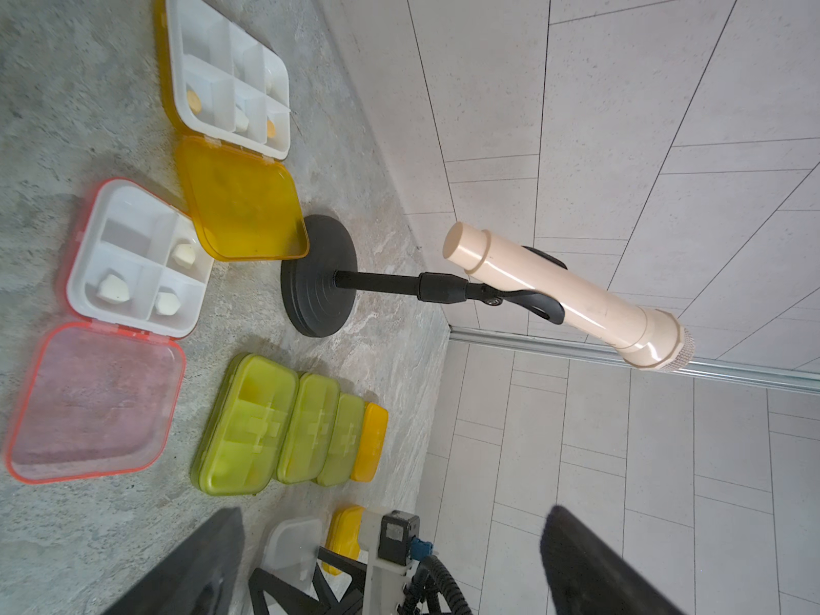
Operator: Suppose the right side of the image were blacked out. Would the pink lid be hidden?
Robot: no
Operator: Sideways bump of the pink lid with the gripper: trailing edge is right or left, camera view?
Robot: right
